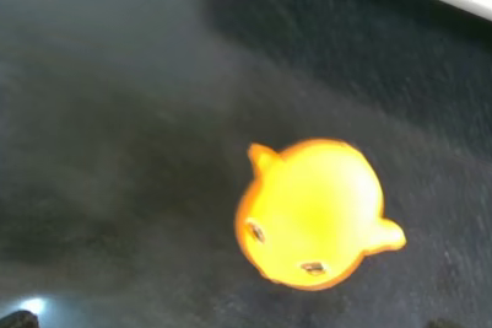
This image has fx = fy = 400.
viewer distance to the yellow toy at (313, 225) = 15.0 centimetres.
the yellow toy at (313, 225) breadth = 6.1 centimetres.
